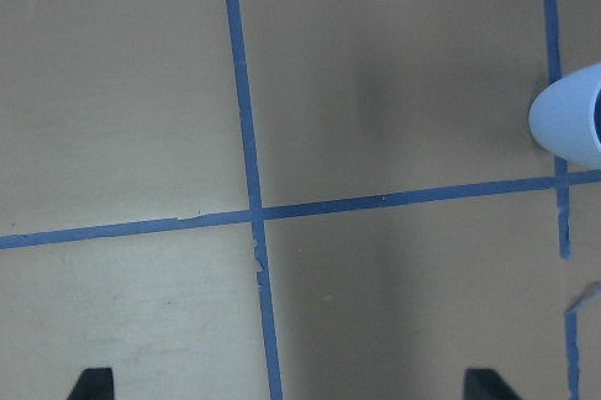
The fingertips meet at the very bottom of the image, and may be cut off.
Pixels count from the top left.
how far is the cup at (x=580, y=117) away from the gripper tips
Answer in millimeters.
292 millimeters

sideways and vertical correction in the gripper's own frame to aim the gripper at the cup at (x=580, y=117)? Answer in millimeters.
right 196 millimeters, then up 71 millimeters

